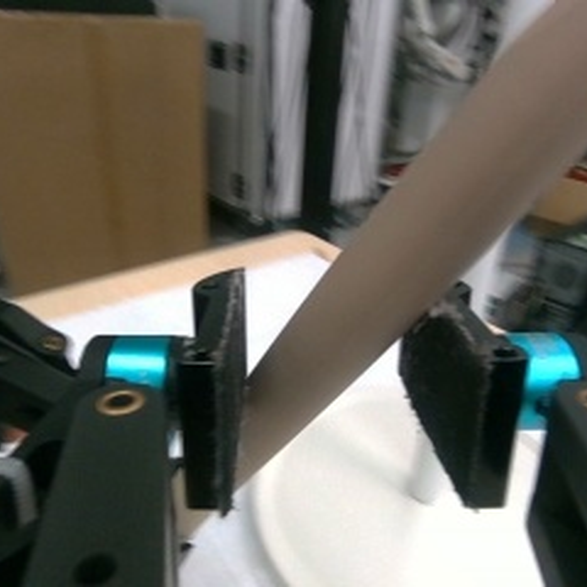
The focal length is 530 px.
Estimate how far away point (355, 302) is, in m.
0.085
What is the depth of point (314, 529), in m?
0.300
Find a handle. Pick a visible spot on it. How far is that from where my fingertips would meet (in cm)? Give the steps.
Where the fingertips would meet: at (313, 323), depth: about 11.2 cm
Handle: at (439, 221), depth: about 7.5 cm
Ahead = object depth - fingertip depth = 7.5 - 11.2 = -3.7 cm
Right of the fingertips: about 1.5 cm
Down from the fingertips: about -1.7 cm
Total distance = sqrt(ahead^2 + right^2 + down^2) = sqrt((-3.7)^2 + 1.5^2 + (-1.7)^2) = 4.3 cm
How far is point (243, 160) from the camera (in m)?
2.192
